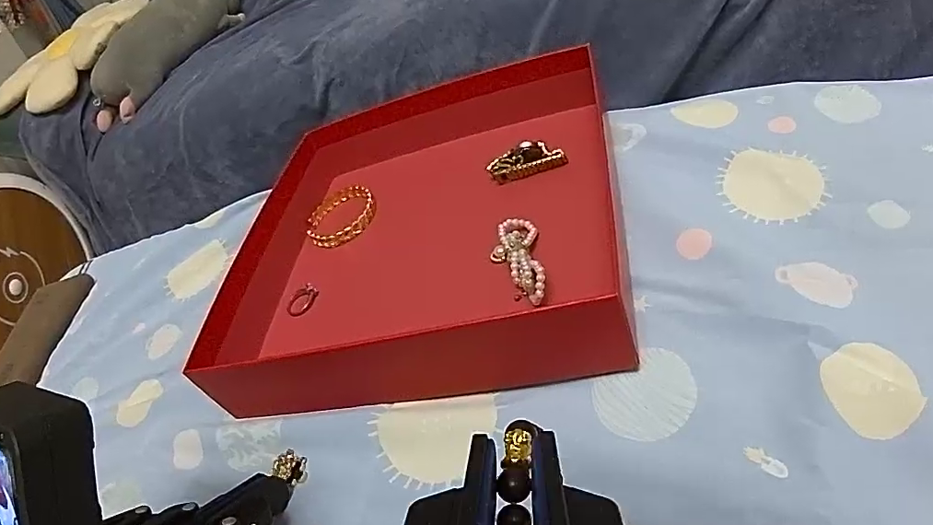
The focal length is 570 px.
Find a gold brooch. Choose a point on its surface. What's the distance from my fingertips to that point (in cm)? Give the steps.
Where the fingertips would meet: at (517, 458), depth ≈ 12.9 cm
Gold brooch: at (529, 159), depth ≈ 36.4 cm
Forward = object depth - fingertip depth = 36.4 - 12.9 = 23.5 cm
Right of the fingertips ≈ 1.0 cm
Down from the fingertips ≈ -13.0 cm
Straight-line distance = √(forward² + right² + down²) = √(23.5² + 1.0² + (-13.0)²) = 26.9 cm
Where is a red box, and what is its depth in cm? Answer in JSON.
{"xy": [426, 155], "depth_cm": 42.8}
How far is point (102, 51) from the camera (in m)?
0.961
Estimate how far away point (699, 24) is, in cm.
68.1
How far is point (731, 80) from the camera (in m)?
0.715
